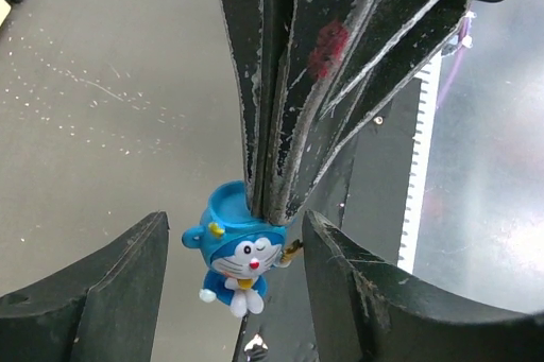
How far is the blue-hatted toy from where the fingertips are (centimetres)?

That's about 2.5 cm.

